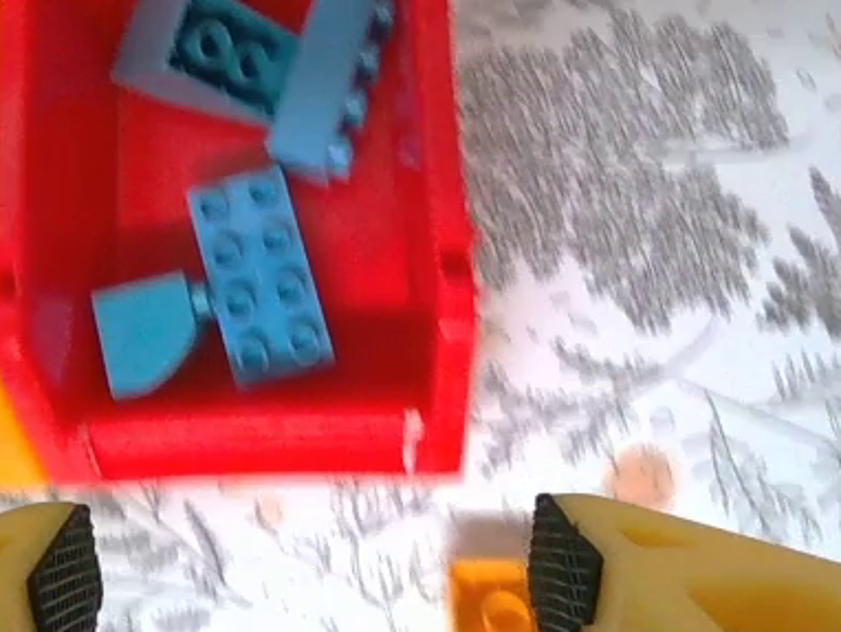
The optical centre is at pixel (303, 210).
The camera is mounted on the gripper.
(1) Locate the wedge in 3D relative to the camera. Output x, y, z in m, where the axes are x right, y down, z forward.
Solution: (-0.047, 0.037, 0.254)
